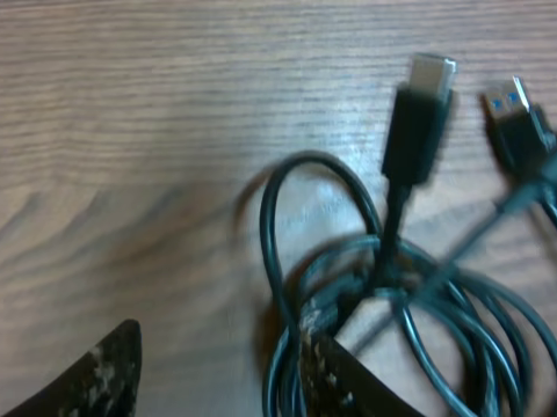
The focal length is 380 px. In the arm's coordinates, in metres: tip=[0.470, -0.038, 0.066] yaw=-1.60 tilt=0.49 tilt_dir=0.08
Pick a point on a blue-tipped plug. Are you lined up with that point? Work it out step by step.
Blue-tipped plug: pixel (513, 107)
Spot straight below the gripper: (233, 293)
Error right in the image ≈ 0.115 m
Error up in the image ≈ 0.078 m
Image right, in the arm's axes = (cos(yaw), sin(yaw)) = (cos(-1.60), sin(-1.60)) = (-0.029, -1.000)
Image up, in the arm's axes = (-sin(yaw), cos(yaw)) = (1.000, -0.029)
Move = error right × image right + error up × image up = 0.115 × (-0.029, -1.000) + 0.078 × (1.000, -0.029) = (0.075, -0.117) m
Goal = tip + move = (0.470, -0.038) + (0.075, -0.117) = (0.545, -0.155) m
Distance to move = √(0.075² + (-0.117)²) = 0.139 m
Lined up (within 0.02 m)? 0.139 ≥ 0.02, so no
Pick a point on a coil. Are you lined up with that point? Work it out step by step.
Coil: pixel (458, 313)
Spot straight below the gripper: (233, 293)
Error right in the image ≈ 0.091 m
Error up in the image ≈ -0.005 m
Image right, in the arm's axes = (cos(yaw), sin(yaw)) = (cos(-1.60), sin(-1.60)) = (-0.029, -1.000)
Image up, in the arm's axes = (-sin(yaw), cos(yaw)) = (1.000, -0.029)
Move = error right × image right + error up × image up = 0.091 × (-0.029, -1.000) + (-0.005) × (1.000, -0.029) = (-0.008, -0.091) m
Goal = tip + move = (0.470, -0.038) + (-0.008, -0.091) = (0.462, -0.129) m
Distance to move = √((-0.008)² + (-0.091)²) = 0.091 m
Lined up (within 0.02 m)? 0.091 ≥ 0.02, so no
